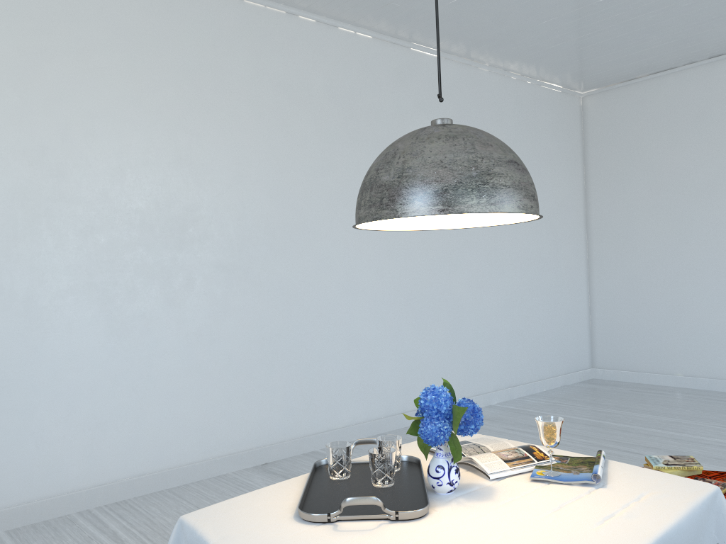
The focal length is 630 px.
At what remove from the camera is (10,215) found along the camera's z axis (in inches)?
151

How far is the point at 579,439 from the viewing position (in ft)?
17.2

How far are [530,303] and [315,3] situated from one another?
4.06 metres

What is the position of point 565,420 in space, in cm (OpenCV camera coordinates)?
(191, 129, 592)

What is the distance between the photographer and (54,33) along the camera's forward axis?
158 inches

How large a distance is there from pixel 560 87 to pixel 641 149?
1232 millimetres

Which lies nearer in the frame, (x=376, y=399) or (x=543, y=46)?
(x=376, y=399)

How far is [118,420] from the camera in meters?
4.22

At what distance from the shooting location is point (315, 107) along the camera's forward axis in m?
5.34

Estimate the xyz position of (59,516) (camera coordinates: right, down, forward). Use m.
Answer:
(-1.91, 1.46, 3.95)

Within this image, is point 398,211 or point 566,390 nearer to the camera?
point 398,211

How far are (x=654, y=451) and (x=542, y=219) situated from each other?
337 centimetres

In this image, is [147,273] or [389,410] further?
[389,410]

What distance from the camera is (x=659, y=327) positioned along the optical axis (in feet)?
24.5

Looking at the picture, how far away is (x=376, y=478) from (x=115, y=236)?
2906mm

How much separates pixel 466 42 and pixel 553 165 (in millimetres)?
2199

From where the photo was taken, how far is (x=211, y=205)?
4697mm

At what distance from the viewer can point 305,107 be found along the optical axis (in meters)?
5.27

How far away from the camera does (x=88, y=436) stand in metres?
4.10

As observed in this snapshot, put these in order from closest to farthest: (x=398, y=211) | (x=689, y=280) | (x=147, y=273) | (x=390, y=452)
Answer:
1. (x=398, y=211)
2. (x=390, y=452)
3. (x=147, y=273)
4. (x=689, y=280)

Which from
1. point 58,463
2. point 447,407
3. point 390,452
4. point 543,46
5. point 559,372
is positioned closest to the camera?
point 447,407

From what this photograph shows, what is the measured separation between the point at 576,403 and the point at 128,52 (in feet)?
17.5

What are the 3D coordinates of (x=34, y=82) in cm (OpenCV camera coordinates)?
(-205, -126, 393)
